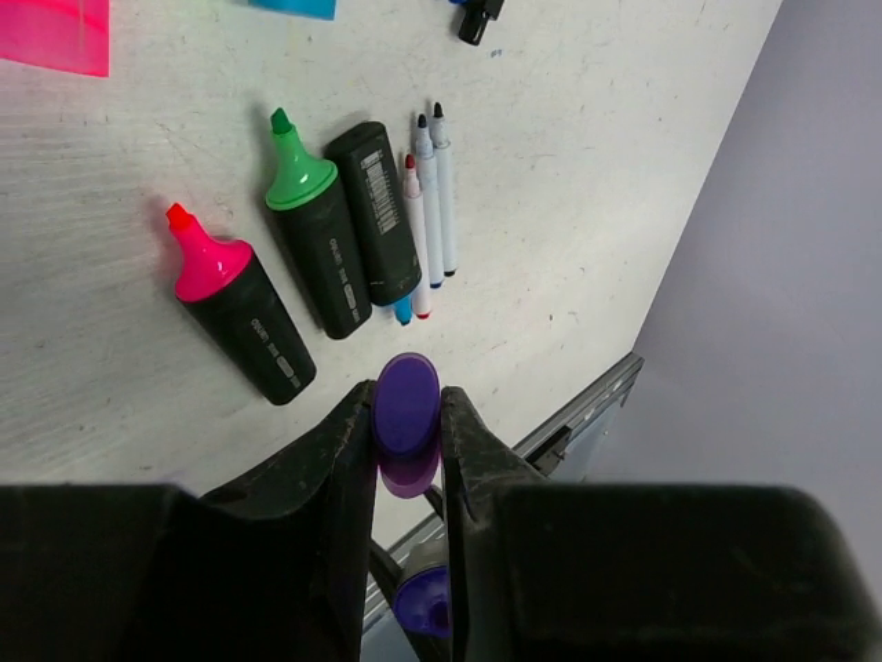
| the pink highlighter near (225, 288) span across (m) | 0.026 |
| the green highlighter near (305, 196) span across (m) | 0.025 |
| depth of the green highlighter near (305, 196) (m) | 0.171 |
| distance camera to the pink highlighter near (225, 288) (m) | 0.165 |
